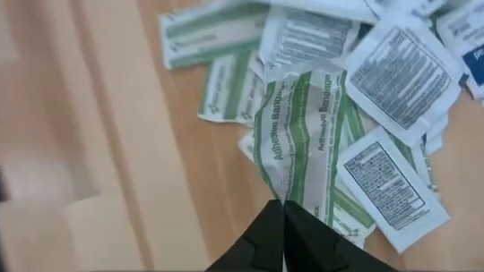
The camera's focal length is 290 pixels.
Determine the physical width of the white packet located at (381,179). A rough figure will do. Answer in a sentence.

I'd say 3 cm.

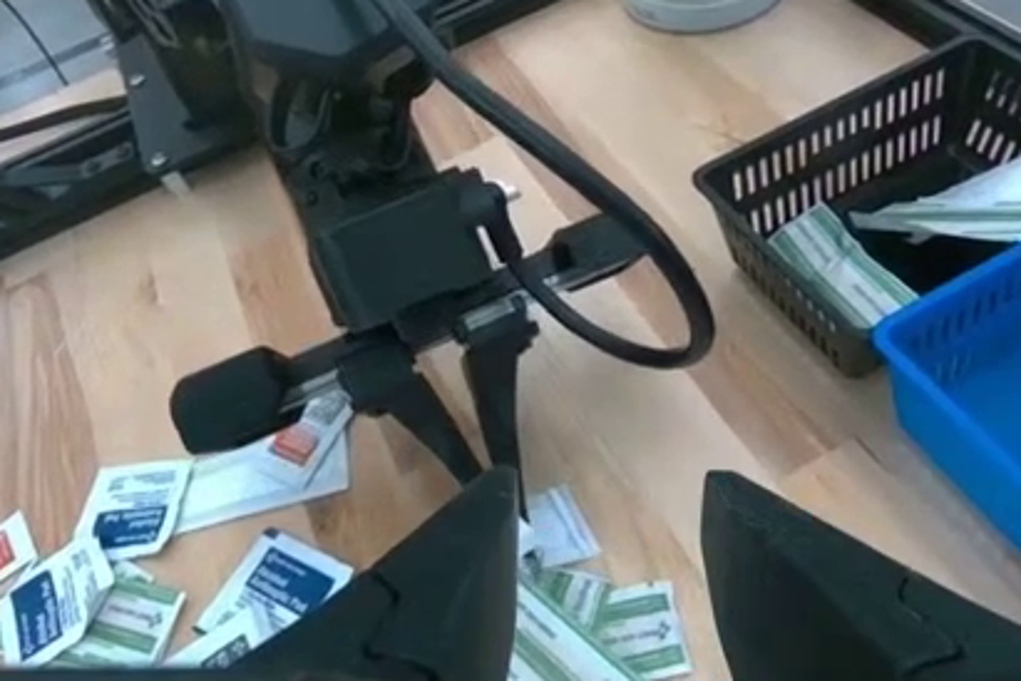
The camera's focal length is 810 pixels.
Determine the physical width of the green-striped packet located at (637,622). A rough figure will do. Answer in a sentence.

I'd say 3 cm.

